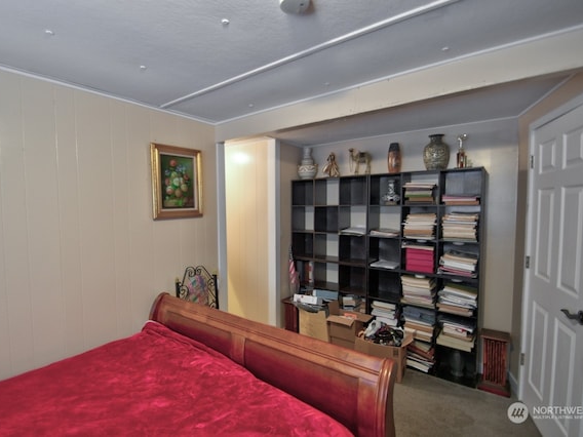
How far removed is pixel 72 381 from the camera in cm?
145

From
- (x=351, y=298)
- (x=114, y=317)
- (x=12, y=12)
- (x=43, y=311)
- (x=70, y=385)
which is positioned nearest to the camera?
(x=12, y=12)

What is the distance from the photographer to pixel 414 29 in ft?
4.36

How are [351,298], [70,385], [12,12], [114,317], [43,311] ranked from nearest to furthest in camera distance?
[12,12] → [70,385] → [43,311] → [114,317] → [351,298]

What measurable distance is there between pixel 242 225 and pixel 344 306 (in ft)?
5.18

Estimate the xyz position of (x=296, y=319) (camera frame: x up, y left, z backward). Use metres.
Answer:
(-1.18, -0.05, -3.33)

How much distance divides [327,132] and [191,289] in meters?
2.11

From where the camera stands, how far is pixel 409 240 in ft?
9.78

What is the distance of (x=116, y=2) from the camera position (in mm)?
1090

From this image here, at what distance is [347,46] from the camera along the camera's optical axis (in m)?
1.47

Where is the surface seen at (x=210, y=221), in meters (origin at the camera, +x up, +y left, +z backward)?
(-0.02, 0.79, -2.74)

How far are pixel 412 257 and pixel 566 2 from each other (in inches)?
84.3

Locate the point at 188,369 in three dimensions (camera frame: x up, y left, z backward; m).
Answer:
(-0.85, 0.58, -1.57)

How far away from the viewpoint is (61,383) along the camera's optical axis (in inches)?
56.3

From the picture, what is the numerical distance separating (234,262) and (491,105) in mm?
3121

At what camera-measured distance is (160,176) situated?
2.29 m

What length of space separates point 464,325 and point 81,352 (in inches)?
123

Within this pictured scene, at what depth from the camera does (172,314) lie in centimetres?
210

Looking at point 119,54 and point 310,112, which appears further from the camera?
point 310,112

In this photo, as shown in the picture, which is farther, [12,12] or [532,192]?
[532,192]

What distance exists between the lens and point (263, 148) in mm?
3385

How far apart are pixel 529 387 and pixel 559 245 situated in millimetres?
1177
